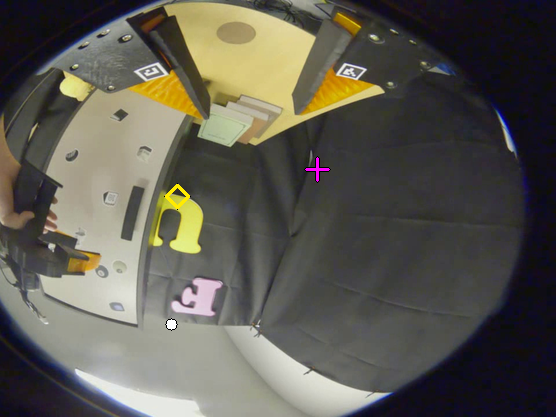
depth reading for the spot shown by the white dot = 190.6 cm
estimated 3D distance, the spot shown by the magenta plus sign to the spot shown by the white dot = 301.5 cm
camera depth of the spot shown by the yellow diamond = 80.9 cm
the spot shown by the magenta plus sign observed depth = 106.0 cm
